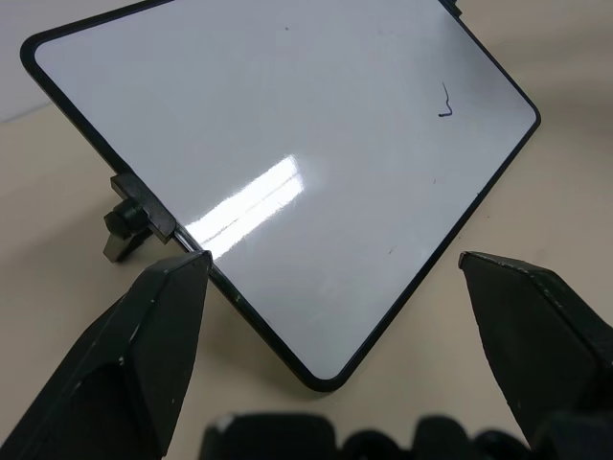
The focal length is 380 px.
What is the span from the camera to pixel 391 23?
0.236m

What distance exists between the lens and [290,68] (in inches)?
7.59

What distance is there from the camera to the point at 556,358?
0.067m

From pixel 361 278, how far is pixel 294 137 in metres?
0.073

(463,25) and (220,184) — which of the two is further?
(463,25)

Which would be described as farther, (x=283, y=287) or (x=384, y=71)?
(x=384, y=71)

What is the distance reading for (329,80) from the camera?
201 mm

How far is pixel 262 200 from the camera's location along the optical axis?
0.539 ft

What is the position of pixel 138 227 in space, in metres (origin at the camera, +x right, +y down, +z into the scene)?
(-0.061, -0.002, 0.138)

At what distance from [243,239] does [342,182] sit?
0.057m

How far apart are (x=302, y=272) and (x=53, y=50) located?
0.447ft

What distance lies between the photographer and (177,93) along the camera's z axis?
0.540ft

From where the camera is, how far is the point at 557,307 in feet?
0.223

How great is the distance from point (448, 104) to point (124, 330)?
226 millimetres

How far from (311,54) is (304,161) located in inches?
2.62

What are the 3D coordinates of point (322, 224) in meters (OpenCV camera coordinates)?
(0.007, -0.003, 0.172)

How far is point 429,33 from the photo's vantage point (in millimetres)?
248

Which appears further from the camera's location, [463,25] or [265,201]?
[463,25]

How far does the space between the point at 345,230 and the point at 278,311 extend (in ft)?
0.162

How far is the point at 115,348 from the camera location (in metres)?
0.060

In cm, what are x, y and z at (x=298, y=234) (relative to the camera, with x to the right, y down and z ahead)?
(-0.4, 0.1, 16.6)
